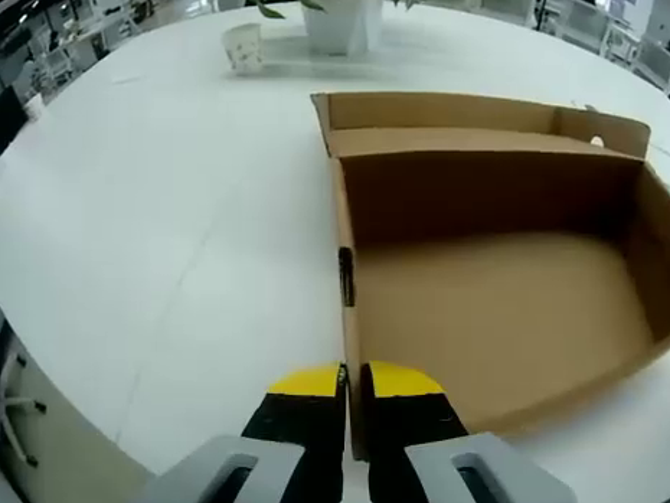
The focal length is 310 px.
Depth of the white table near <160, 231> from the viewer, in cm? No need to be exact. Just the number.
26

Need the closer of the open cardboard shoe box near <506, 288> and the small white cup near <244, 46> to the camera.
open cardboard shoe box

Depth of pixel <275, 340> from the viewer, in cm? No need to be exact. Just the number.
20

In terms of distance from the camera, by what margin does pixel <175, 54> exceed pixel <169, 349>, in cm? No need to be exact. Just the number.
40

